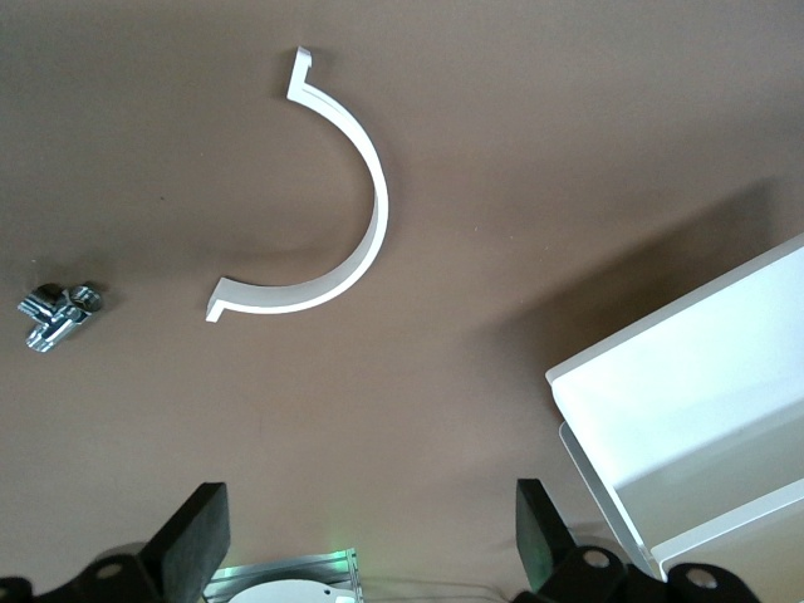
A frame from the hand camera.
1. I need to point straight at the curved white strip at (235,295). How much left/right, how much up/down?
11.4 cm to the left, 5.3 cm up
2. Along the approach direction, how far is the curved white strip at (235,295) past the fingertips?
~19.4 cm
